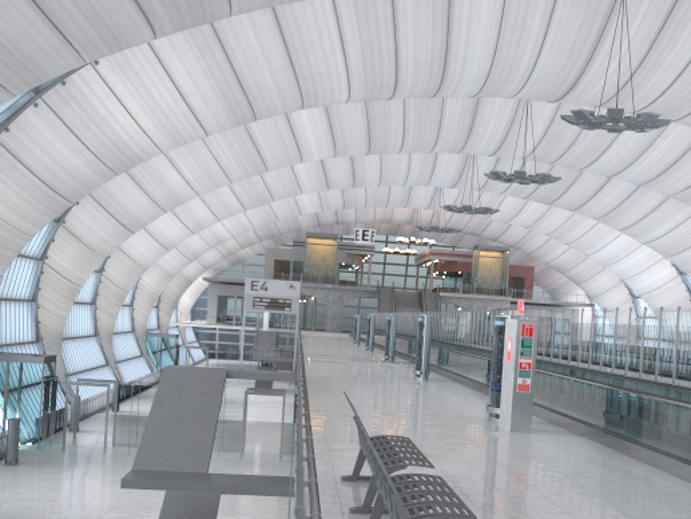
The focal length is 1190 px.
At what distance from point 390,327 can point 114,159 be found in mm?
13038

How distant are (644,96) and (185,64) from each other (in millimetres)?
19291

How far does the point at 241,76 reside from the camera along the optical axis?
4685 centimetres

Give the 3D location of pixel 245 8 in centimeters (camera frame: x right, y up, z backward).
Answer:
(-272, 692, -3391)

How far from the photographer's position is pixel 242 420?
175 feet

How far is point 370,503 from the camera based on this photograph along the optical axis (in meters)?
10.1

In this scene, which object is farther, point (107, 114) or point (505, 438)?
point (107, 114)

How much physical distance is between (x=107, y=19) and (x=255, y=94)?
17592mm

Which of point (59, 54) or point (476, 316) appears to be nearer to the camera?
point (59, 54)

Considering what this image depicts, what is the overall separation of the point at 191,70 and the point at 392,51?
766cm

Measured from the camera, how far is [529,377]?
61.7 feet

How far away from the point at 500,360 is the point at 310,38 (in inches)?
1074

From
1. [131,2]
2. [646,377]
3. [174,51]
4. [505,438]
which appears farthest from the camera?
[174,51]

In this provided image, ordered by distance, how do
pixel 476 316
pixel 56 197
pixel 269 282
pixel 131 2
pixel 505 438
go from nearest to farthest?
pixel 505 438 < pixel 131 2 < pixel 269 282 < pixel 476 316 < pixel 56 197

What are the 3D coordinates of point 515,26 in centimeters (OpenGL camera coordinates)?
(652, 892, -4559)

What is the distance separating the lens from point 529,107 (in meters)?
63.8

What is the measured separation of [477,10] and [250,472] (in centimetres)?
2062

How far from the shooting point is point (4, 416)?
53.1 meters

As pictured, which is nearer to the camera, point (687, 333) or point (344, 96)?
point (687, 333)

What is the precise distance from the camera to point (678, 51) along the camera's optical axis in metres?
46.3

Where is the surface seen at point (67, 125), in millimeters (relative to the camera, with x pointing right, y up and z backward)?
(-10249, 4947, -46053)

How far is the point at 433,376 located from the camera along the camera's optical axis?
36688 millimetres

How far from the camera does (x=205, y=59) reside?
45434 mm
